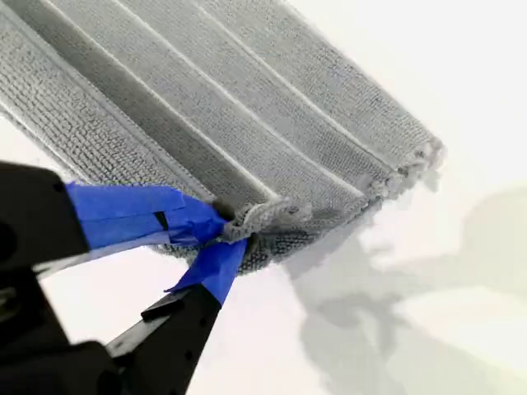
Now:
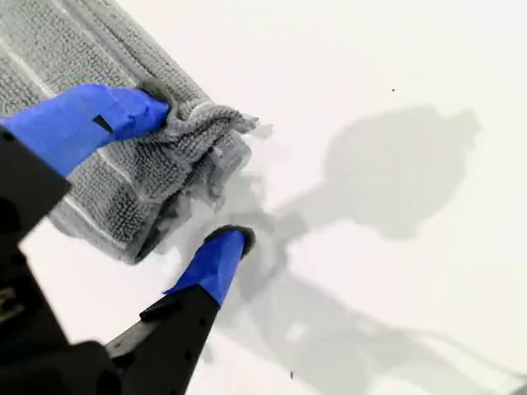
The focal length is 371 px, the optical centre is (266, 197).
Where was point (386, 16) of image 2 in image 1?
out of view
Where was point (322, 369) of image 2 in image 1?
out of view
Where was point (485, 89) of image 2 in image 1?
out of view
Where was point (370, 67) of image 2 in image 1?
out of view
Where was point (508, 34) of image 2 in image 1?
out of view
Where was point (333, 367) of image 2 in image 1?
out of view
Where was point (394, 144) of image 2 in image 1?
out of view
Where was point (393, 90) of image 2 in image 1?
out of view
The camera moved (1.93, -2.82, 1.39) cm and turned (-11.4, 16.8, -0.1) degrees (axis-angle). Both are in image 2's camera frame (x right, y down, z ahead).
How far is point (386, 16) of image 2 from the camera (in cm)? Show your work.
Match in image 1: out of view, so can't triangulate
Depth ≈ 12.9 cm
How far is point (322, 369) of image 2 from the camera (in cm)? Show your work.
Match in image 1: out of view, so can't triangulate
Depth ≈ 19.1 cm
